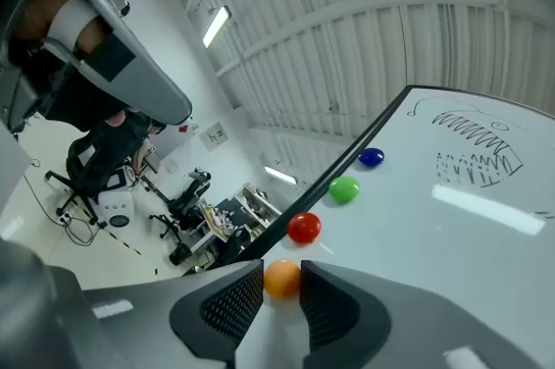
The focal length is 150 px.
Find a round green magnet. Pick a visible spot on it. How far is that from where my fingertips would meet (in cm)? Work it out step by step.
Where the fingertips would meet: at (276, 260), depth ≈ 10.7 cm
Round green magnet: at (344, 189), depth ≈ 14.1 cm
Ahead = object depth − fingertip depth = 14.1 − 10.7 = 3.4 cm
Right of the fingertips ≈ 6.2 cm
Down from the fingertips ≈ -5.2 cm
Total distance = √(ahead² + right² + down²) = √(3.4² + 6.2² + (-5.2)²) = 8.8 cm
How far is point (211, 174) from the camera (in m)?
3.22
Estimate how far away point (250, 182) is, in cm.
380.1
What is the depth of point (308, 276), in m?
0.10
